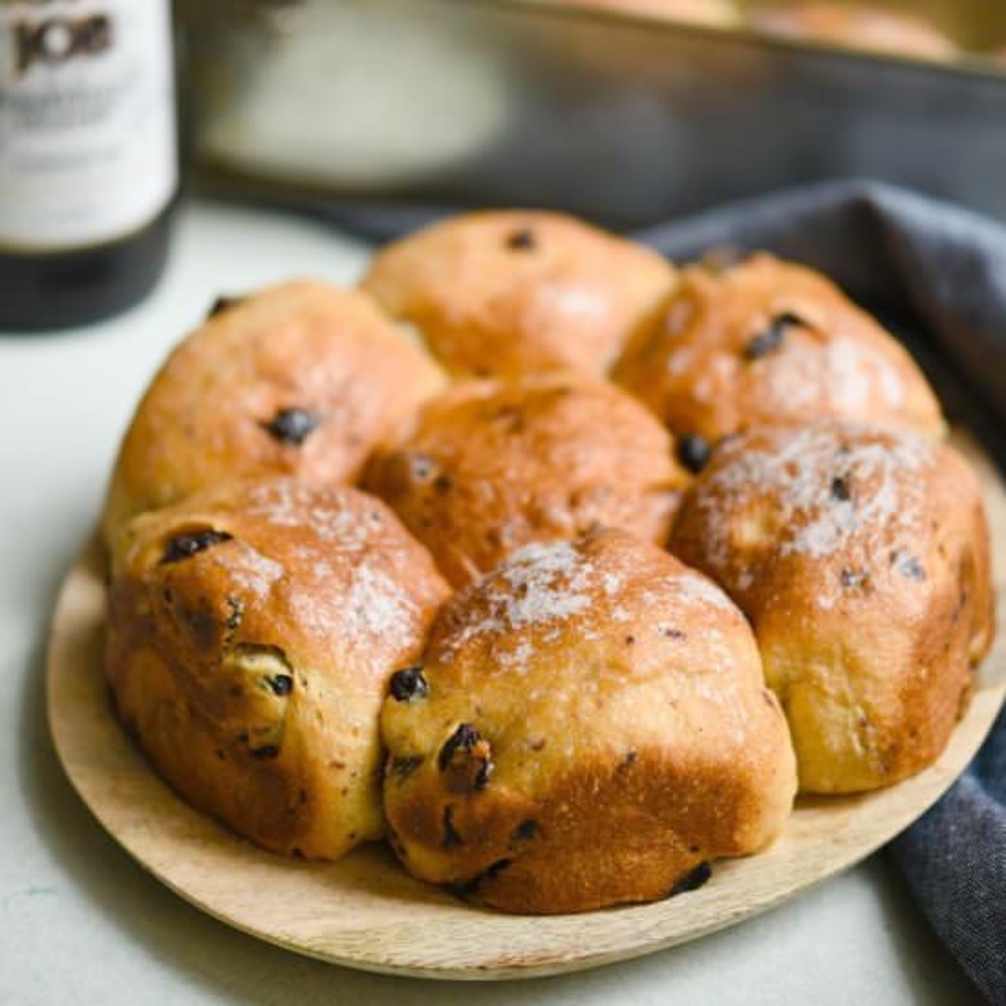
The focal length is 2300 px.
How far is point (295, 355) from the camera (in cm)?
53.7
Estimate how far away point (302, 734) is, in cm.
45.9
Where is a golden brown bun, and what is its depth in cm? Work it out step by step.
Pixel: (586, 732)
Edges: (385, 798), (761, 674)
Size in pixels = √((761 - 385)² + (798 - 674)²) = 396 px
Actual size ≈ 7.8 cm
Distance = focal length × actual size / size in pixels = 2300 × 7.8 / 396 = 45.3 cm
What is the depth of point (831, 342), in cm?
55.5
